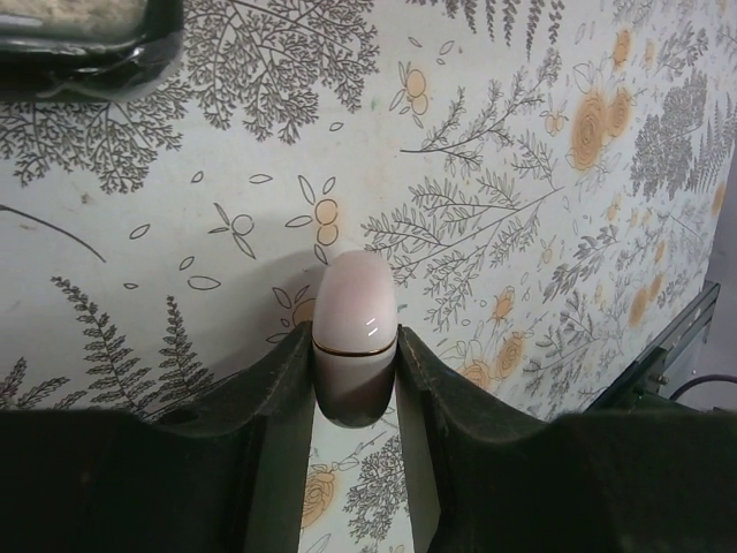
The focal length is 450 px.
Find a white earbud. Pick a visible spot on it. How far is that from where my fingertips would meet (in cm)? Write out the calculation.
Where the fingertips would meet: at (355, 335), depth ≈ 14.9 cm
White earbud: at (354, 319), depth ≈ 11.7 cm
Ahead = object depth - fingertip depth = 11.7 - 14.9 = -3.2 cm
Right of the fingertips ≈ 0.0 cm
Down from the fingertips ≈ -0.8 cm
Total distance = sqrt(ahead^2 + right^2 + down^2) = sqrt((-3.2)^2 + 0.0^2 + (-0.8)^2) = 3.3 cm
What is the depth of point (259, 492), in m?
0.060
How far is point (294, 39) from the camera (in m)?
0.133
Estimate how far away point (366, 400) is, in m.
0.120
